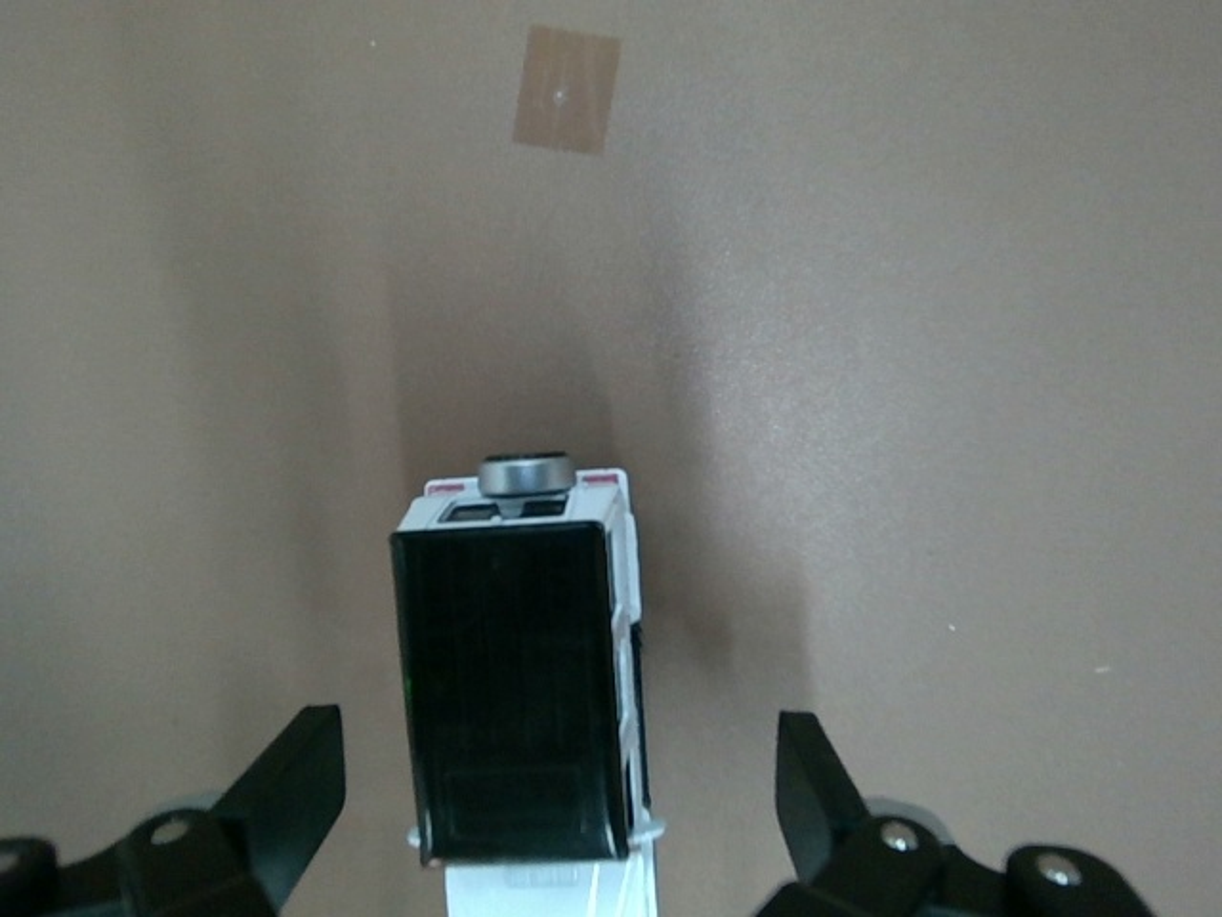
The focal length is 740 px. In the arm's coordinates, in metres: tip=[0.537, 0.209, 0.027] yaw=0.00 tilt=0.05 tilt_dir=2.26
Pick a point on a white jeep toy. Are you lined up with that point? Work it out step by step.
White jeep toy: at (520, 690)
Going straight down, the gripper lands at: (567, 730)
Error right in the image ≈ -0.006 m
Error up in the image ≈ 0.018 m
Image right, in the arm's axes = (cos(yaw), sin(yaw)) = (cos(0.00), sin(0.00)) = (1.000, 0.000)
Image up, in the arm's axes = (-sin(yaw), cos(yaw)) = (0.000, 1.000)
Move = error right × image right + error up × image up = -0.006 × (1.000, 0.000) + 0.018 × (0.000, 1.000) = (-0.006, 0.018) m
New position = tip + move = (0.537, 0.209) + (-0.006, 0.018) = (0.531, 0.227) m
Length of the move = √((-0.006)² + 0.018²) = 0.019 m
Lined up (within 0.02 m)? 0.019 < 0.02, so yes
